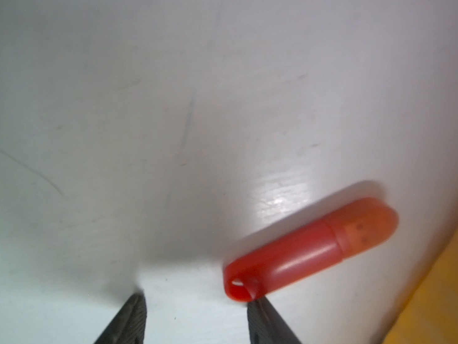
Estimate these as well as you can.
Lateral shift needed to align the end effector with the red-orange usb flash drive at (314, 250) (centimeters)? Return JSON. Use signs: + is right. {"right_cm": 4.0}
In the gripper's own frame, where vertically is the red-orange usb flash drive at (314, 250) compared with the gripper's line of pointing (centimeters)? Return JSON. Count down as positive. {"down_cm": -3.6}
